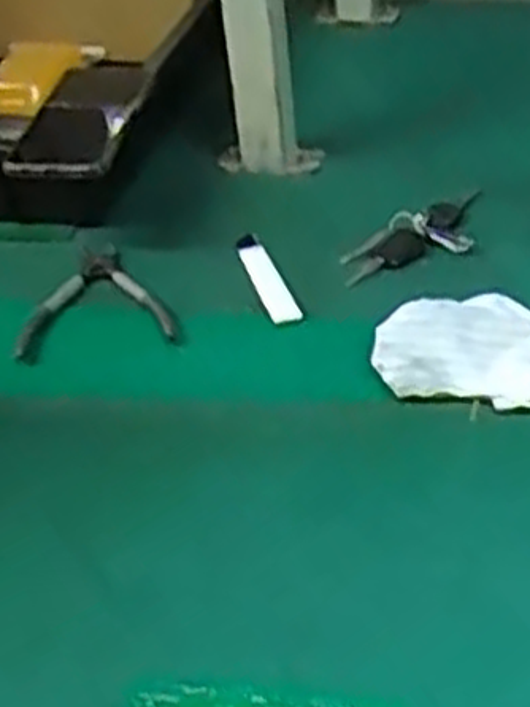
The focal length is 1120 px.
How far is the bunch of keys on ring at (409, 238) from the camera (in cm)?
85.2
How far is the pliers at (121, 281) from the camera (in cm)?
79.8
